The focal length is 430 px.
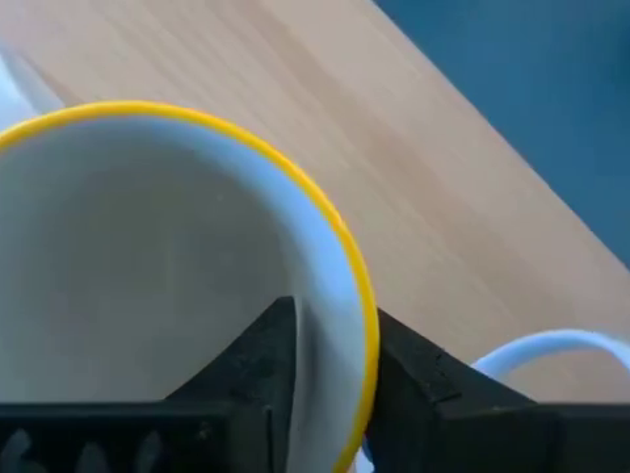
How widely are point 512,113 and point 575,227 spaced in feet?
0.28

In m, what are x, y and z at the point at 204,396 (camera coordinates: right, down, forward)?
(-0.016, 0.023, 0.059)

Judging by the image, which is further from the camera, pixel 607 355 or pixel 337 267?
pixel 607 355

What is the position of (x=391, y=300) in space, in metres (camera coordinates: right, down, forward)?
(0.035, 0.029, 0.199)

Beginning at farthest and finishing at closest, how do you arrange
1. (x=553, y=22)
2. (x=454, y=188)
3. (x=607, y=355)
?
(x=553, y=22) > (x=607, y=355) > (x=454, y=188)

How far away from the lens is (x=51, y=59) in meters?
0.15

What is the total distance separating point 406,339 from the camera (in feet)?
0.27

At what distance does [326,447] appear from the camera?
0.08m

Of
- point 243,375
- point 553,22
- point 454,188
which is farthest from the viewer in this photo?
point 553,22

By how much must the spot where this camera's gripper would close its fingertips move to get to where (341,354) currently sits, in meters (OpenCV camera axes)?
(0.004, 0.004, -0.020)

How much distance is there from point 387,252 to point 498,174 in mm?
69

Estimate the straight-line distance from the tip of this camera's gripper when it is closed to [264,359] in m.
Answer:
0.04

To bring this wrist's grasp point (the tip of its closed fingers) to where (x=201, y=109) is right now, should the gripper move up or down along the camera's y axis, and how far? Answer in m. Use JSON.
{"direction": "up", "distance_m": 0.073}

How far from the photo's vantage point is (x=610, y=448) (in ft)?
0.12

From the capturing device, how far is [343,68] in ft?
0.63

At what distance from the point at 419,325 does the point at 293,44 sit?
0.460ft

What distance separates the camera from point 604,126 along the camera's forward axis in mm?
302

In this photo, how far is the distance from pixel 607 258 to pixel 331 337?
21.4cm

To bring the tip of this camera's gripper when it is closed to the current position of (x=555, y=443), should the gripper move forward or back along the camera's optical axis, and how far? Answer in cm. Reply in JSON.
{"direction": "back", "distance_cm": 7.2}

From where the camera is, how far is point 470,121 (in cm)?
20.9

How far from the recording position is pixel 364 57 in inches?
7.71

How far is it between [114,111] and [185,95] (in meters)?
0.10

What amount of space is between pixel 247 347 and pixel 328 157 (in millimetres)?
129

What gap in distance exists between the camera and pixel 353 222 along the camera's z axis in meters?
0.19

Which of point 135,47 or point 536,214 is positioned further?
point 536,214

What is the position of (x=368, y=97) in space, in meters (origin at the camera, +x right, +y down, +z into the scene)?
(0.024, -0.063, 0.196)

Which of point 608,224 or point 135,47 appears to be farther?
point 608,224
